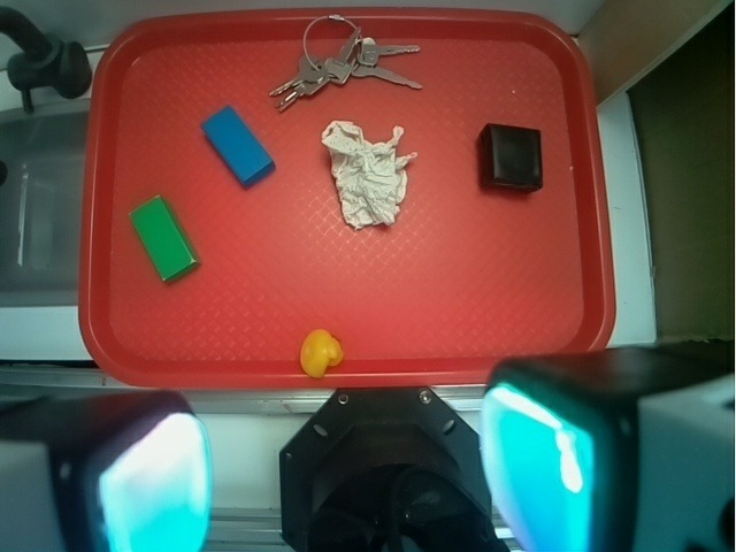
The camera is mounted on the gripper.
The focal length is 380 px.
If I drew a straight line from the textured red plastic tray at (x=344, y=309) to the point at (x=378, y=109), how long would it be in cm?
Around 16.1 centimeters.
For this image, determine the depth of the blue rectangular block at (x=239, y=146). Answer in cm.
Around 28.1 centimeters.
the depth at the small yellow rubber duck at (x=321, y=352) in cm?
Around 26.1 centimeters.
What's the straight distance from the blue rectangular block at (x=239, y=146) over to the green rectangular block at (x=162, y=239) in cm?
Around 9.0 centimeters.
